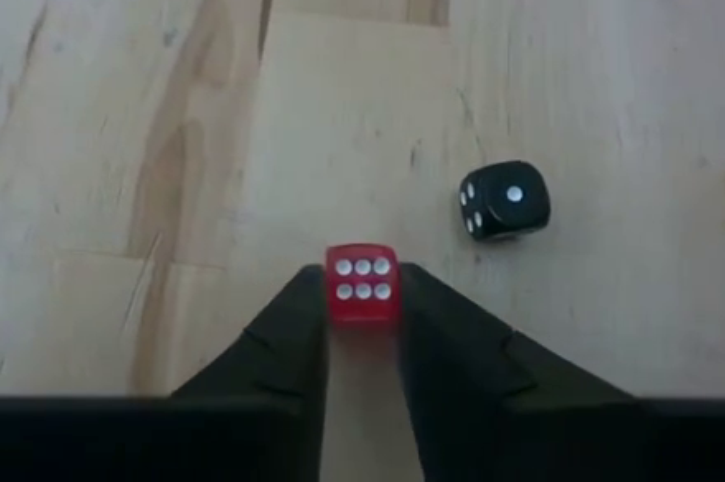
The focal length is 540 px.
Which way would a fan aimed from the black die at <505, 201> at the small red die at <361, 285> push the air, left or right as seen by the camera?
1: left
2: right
1
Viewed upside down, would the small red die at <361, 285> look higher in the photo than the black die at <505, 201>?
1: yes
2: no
1
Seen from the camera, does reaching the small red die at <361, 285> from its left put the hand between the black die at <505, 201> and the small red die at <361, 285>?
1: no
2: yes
1
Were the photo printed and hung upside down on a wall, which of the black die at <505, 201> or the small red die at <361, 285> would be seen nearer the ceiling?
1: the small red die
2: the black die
1
